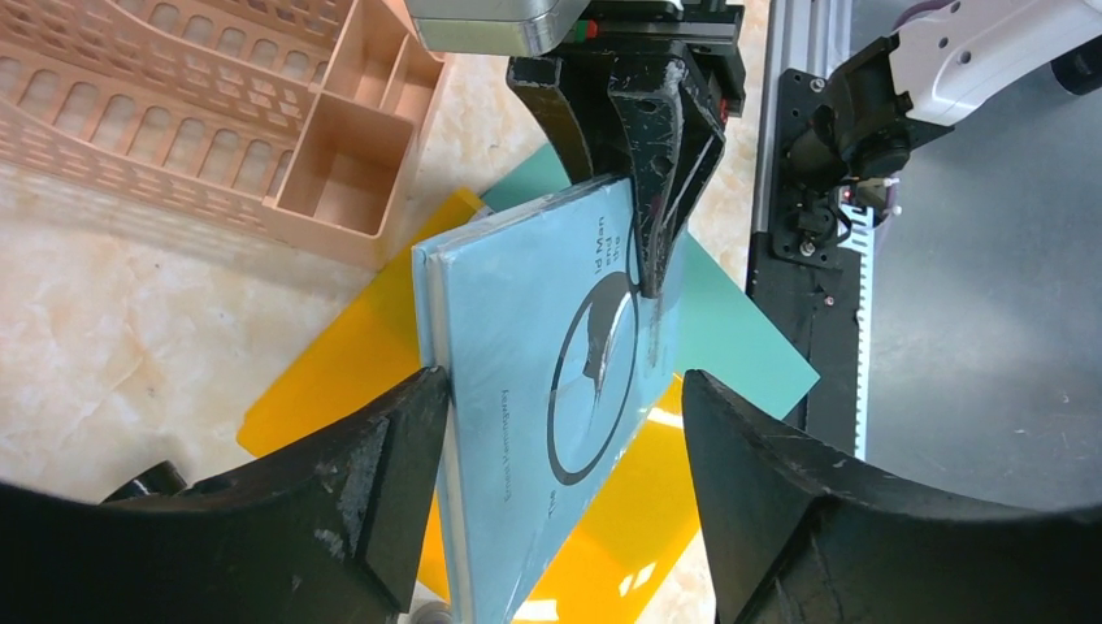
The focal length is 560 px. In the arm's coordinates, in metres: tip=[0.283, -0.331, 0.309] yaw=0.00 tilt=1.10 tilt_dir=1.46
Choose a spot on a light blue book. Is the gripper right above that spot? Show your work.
Light blue book: pixel (545, 334)
Spot straight below the gripper: (535, 395)
Error right in the image ~ 0.002 m
Error up in the image ~ 0.019 m
Image right, in the arm's axes = (cos(yaw), sin(yaw)) = (cos(0.00), sin(0.00)) = (1.000, 0.000)
Image up, in the arm's axes = (-sin(yaw), cos(yaw)) = (0.000, 1.000)
Move = error right * image right + error up * image up = 0.002 * (1.000, 0.000) + 0.019 * (0.000, 1.000) = (0.002, 0.019) m
Goal = tip + move = (0.283, -0.331) + (0.002, 0.019) = (0.285, -0.312) m
Length of the move = sqrt(0.002**2 + 0.019**2) = 0.019 m
Lined up (within 0.02 m)? 0.019 < 0.02, so yes
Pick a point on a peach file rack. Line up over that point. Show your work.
Peach file rack: pixel (235, 111)
Spot straight below the gripper: (535, 395)
Error right in the image ~ -0.184 m
Error up in the image ~ 0.216 m
Image right, in the arm's axes = (cos(yaw), sin(yaw)) = (cos(0.00), sin(0.00)) = (1.000, 0.000)
Image up, in the arm's axes = (-sin(yaw), cos(yaw)) = (0.000, 1.000)
Move = error right * image right + error up * image up = -0.184 * (1.000, 0.000) + 0.216 * (0.000, 1.000) = (-0.184, 0.216) m
Goal = tip + move = (0.283, -0.331) + (-0.184, 0.216) = (0.099, -0.115) m
Length of the move = sqrt((-0.184)**2 + 0.216**2) = 0.284 m
Lined up before moving (within 0.02 m)? 0.284 >= 0.02, so no
